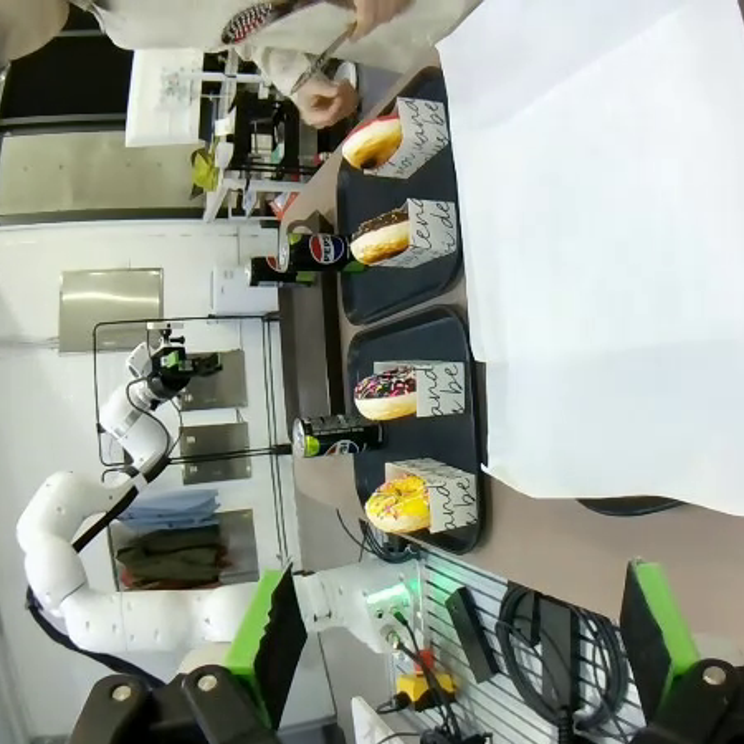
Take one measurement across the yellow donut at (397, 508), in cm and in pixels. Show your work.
Physical size ≈ 5.3 cm
Opposite edges: (393, 480), (401, 532)
Size in the image = √((401 − 393)² + (532 − 480)²) = 53 px
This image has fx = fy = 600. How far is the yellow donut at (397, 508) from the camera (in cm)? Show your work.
Distance from the camera = focal length × physical size / size in the image = 600 × 5.3 / 53 = 60.0 cm
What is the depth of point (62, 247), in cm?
297.7
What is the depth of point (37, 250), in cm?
291.6
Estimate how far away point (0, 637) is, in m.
2.84
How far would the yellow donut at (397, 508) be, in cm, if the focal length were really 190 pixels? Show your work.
Distance from the camera = focal length × physical size / size in the image = 190 × 5.3 / 53 = 19.0 cm
